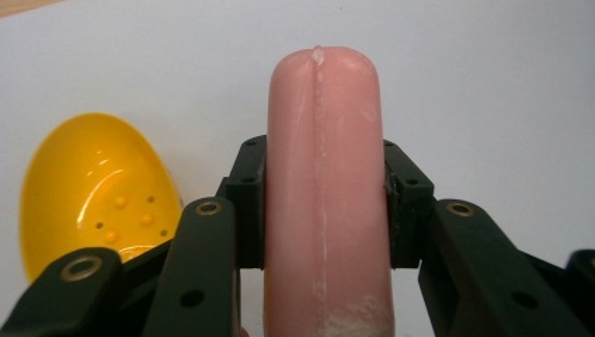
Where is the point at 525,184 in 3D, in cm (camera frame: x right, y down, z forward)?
(18.2, 1.3, 24.1)

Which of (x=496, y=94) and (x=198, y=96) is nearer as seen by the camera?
(x=198, y=96)

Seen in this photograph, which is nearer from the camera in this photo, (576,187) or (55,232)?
(55,232)

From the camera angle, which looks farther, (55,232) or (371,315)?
(55,232)

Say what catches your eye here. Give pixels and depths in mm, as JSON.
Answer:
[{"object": "smooth pink sausage-shaped toy", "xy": [323, 174], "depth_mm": 77}]

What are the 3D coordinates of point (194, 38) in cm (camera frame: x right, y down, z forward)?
(-9.4, -11.9, 27.6)

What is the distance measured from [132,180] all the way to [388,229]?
16.7cm

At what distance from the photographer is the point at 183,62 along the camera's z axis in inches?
10.37

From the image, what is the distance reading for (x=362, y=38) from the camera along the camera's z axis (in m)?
0.294

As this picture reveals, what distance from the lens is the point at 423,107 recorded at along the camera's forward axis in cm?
26.4

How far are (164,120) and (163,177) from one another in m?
0.072

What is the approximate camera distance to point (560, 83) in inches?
11.30

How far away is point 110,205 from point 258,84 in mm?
146

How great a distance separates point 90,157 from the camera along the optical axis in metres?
0.179

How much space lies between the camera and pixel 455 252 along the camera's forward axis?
0.063m

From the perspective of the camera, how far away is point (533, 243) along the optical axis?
0.725ft

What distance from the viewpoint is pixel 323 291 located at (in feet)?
0.231
